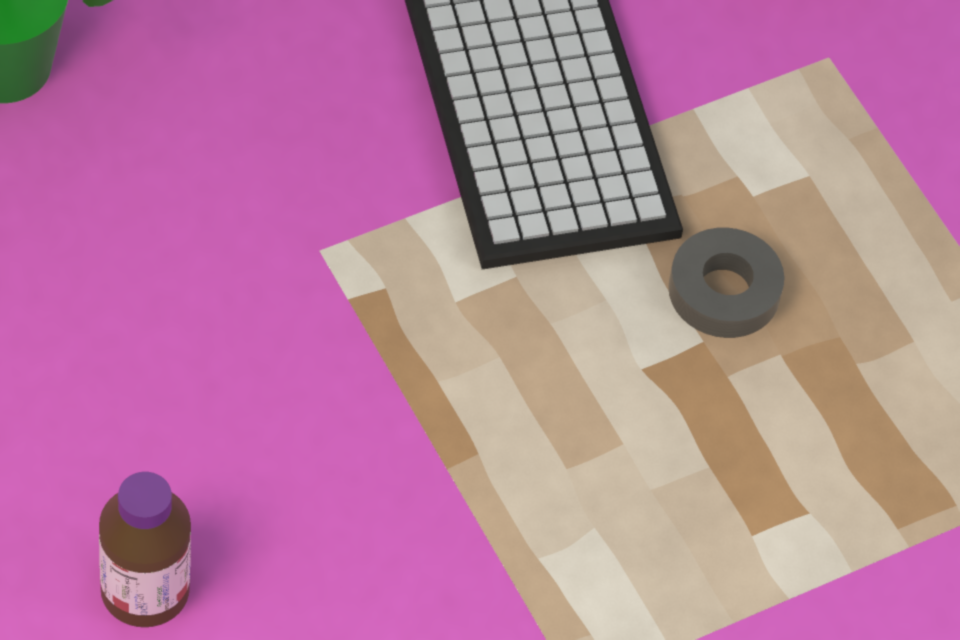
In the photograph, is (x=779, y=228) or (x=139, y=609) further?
(x=779, y=228)

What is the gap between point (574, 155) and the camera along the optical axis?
2346 millimetres

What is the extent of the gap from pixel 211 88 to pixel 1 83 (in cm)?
13.6

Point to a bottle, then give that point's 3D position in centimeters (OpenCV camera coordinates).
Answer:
(144, 552), at (-19.0, 13.1, 208.8)

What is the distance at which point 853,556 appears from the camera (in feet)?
7.268

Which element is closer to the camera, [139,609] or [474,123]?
[139,609]

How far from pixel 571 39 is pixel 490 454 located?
1.022 ft

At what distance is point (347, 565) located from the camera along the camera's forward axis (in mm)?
2186

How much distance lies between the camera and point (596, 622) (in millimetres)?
2177

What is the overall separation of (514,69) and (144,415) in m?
0.345

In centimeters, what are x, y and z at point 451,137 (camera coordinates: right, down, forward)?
(-1.8, -11.6, 234.7)

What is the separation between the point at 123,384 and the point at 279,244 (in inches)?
5.57

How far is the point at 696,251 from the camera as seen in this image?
230.6 cm

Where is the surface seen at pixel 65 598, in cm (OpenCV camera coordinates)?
(-24.2, 16.3, 216.0)

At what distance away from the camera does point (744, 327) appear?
2.288 metres

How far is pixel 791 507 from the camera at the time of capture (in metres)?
2.231

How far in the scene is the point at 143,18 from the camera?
2.399 metres
